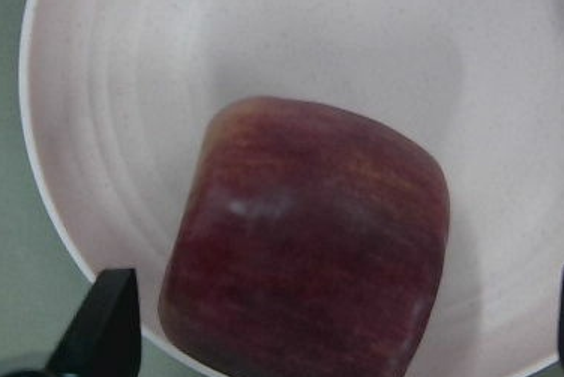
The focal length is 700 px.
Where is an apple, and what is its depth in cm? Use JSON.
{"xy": [303, 275], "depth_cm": 14.9}
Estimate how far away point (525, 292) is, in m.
0.227
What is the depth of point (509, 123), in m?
0.219
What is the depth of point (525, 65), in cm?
21.4
